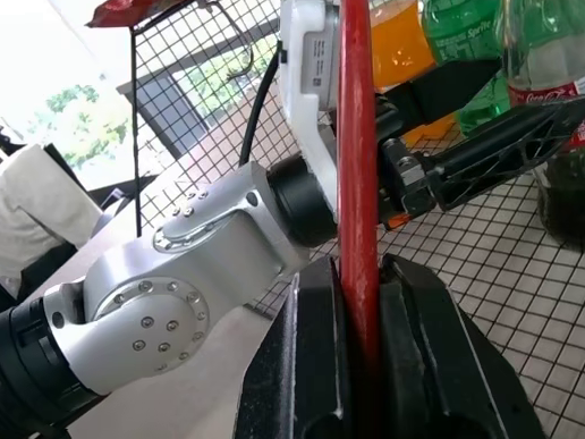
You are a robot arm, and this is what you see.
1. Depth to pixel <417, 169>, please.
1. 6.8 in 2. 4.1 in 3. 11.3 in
1.
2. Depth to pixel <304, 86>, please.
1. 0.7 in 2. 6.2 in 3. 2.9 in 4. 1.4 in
2.
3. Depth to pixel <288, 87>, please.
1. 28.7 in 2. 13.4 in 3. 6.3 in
3.
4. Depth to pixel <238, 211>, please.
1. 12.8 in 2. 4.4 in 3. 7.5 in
3.
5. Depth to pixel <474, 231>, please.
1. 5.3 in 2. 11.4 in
2.
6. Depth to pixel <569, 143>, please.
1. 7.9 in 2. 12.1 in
1.
